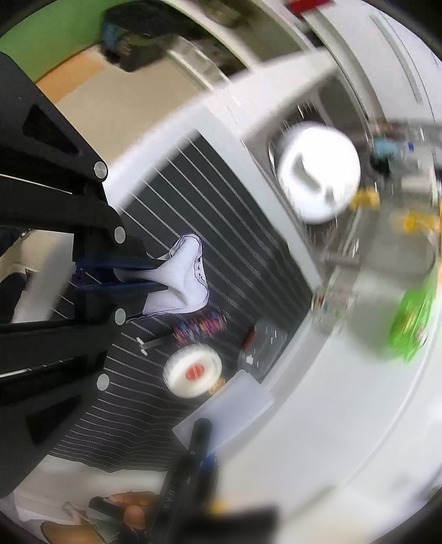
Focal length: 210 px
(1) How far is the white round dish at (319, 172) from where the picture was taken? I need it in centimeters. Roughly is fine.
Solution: about 33 cm
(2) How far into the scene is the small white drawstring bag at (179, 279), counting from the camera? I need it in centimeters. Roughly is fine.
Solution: about 11 cm
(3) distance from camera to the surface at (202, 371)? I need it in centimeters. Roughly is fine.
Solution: about 31 cm
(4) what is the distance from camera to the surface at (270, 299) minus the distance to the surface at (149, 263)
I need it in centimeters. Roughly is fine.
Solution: about 27 cm
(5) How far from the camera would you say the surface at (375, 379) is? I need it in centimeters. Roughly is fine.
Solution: about 31 cm
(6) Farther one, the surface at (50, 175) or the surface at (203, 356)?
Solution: the surface at (203, 356)
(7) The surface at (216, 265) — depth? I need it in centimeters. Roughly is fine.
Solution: about 29 cm
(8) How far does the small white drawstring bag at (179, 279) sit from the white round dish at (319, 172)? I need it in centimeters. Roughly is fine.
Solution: about 37 cm
